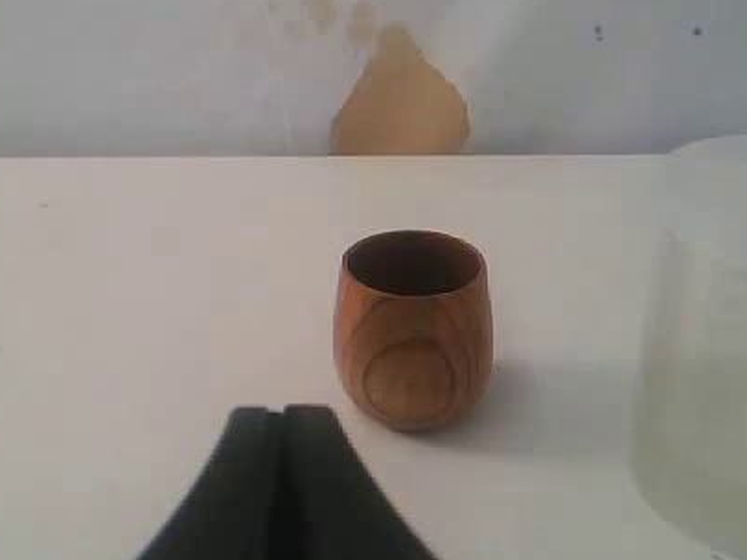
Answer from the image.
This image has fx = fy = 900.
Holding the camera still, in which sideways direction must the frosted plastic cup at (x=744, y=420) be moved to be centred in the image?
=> Left.
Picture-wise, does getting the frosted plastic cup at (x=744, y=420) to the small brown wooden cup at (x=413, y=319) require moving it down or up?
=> Up.
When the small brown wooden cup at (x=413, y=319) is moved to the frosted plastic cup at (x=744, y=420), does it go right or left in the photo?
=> Right.
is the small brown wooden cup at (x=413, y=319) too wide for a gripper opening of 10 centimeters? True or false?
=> False.
